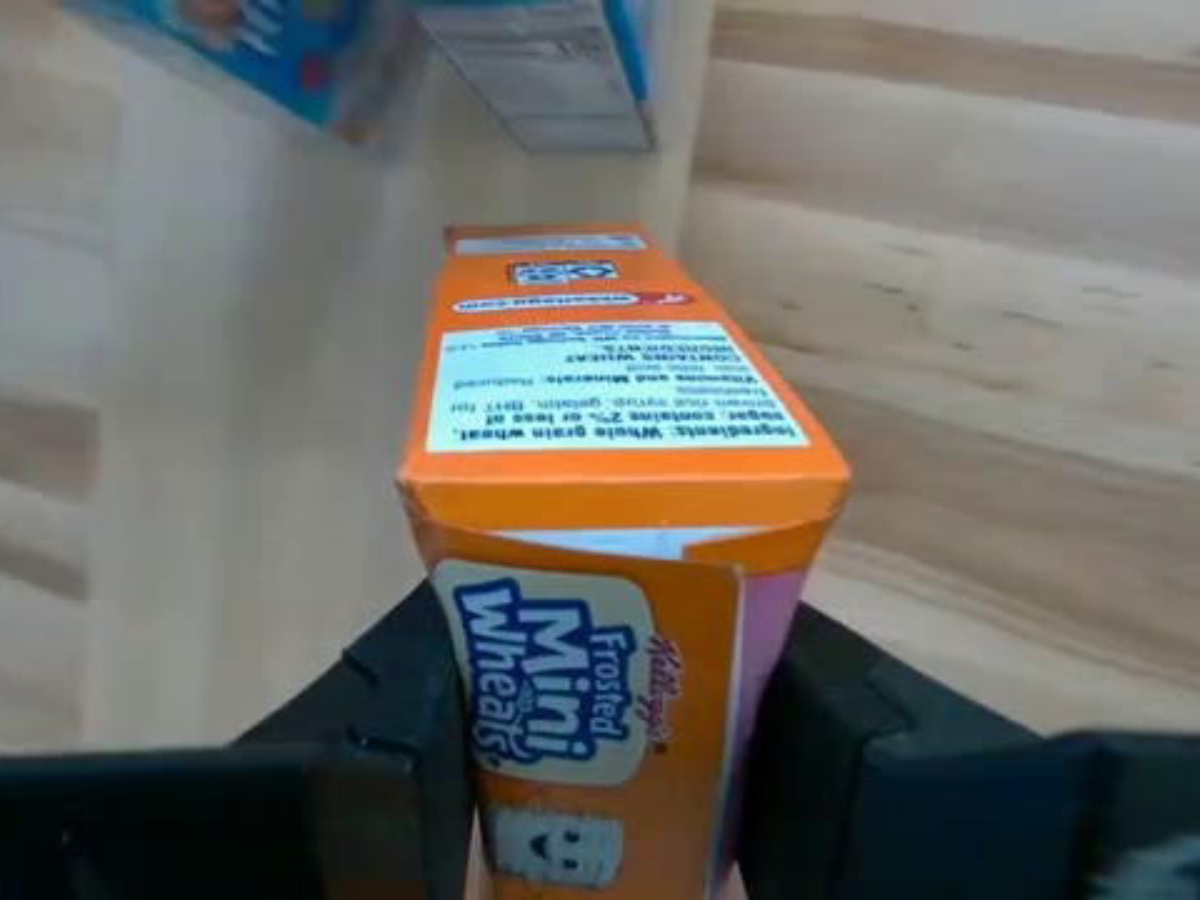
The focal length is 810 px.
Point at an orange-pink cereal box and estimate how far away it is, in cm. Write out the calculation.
Location: (616, 476)
Endpoints: (423, 562), (813, 562)
Span in pixels = 813 - 423 = 390 px
True span ~ 3.2 cm
Distance from the camera = focal length * true span / span in pixels = 810 * 3.2 / 390 = 6.6 cm
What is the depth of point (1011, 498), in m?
0.265
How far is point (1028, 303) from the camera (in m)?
0.259
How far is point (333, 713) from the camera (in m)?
0.064
